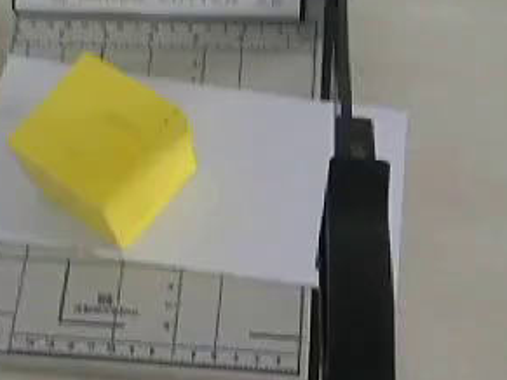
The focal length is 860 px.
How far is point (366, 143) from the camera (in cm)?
29.8
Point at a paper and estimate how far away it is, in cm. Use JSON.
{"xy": [244, 218], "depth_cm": 43.5}
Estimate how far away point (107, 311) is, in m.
0.42
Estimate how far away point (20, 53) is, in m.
0.49
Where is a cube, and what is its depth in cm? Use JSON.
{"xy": [105, 145], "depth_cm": 38.9}
